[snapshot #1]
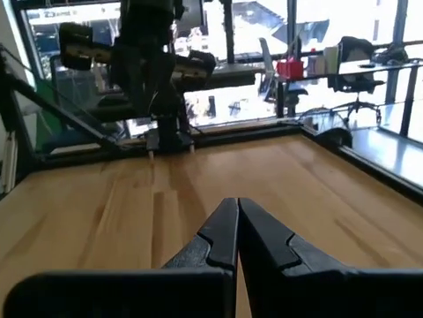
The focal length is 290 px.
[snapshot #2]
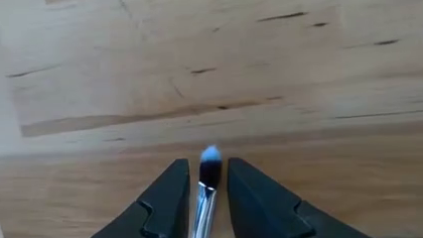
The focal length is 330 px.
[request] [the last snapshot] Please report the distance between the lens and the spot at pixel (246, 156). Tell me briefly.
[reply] Maybe 0.11 m.
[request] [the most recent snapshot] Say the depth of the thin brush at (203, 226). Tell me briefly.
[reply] Close to 0.12 m.
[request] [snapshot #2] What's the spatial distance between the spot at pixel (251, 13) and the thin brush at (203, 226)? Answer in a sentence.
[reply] The distance is about 0.07 m.
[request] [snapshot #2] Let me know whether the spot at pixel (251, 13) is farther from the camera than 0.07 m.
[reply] yes
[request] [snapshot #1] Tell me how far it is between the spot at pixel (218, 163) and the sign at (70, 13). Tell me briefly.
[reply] ~3.19 m
